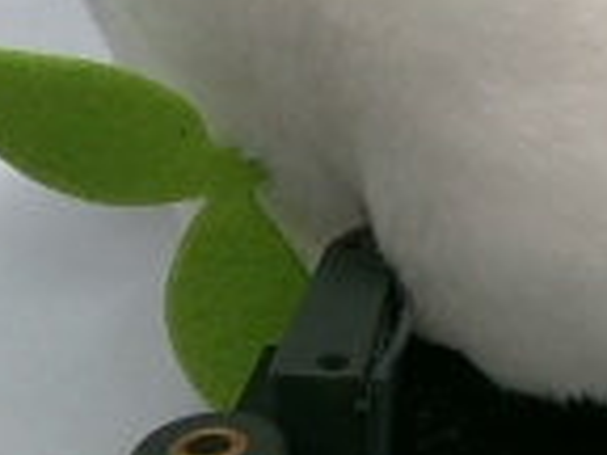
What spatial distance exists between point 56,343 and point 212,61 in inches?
2.79

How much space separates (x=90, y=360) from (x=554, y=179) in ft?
0.300

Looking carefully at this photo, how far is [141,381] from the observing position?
145 mm

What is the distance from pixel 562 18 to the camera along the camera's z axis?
0.288 feet

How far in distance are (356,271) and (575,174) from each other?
24mm

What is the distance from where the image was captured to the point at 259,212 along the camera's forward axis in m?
0.105

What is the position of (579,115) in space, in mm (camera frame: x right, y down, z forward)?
(25, -10, 79)

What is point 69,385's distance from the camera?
14.5cm

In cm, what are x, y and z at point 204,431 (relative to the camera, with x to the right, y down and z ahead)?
(-0.7, 1.6, 7.2)

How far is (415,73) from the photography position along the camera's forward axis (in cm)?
8.0

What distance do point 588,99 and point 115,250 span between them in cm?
9.9

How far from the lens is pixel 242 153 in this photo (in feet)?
0.330

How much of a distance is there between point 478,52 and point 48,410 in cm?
9.1

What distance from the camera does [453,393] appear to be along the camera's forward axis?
0.283 feet

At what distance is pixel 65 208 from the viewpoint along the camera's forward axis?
0.552ft

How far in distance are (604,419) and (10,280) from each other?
10.6 cm

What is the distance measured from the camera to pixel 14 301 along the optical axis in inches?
6.11

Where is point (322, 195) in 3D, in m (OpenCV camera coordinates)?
(0.002, -0.003, 0.098)
